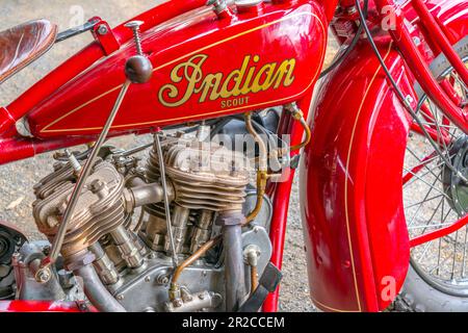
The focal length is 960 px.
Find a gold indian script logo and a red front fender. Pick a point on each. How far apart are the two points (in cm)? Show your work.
Gold indian script logo: at (223, 82), depth ≈ 145.1 cm
Red front fender: at (357, 186), depth ≈ 161.5 cm
Difference in the image plane ≈ 27.6 cm
Depth difference = 161.5 − 145.1 = 16.4 cm
Straight-line distance = √(difference in the image plane² + depth difference²) = √(27.6² + 16.4²) = 32.1 cm
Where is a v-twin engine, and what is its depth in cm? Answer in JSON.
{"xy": [152, 236], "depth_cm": 156.7}
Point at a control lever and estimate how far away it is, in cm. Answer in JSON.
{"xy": [133, 75], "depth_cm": 132.8}
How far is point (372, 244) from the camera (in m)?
1.66
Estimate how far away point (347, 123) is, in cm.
161.2
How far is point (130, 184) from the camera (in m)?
1.54
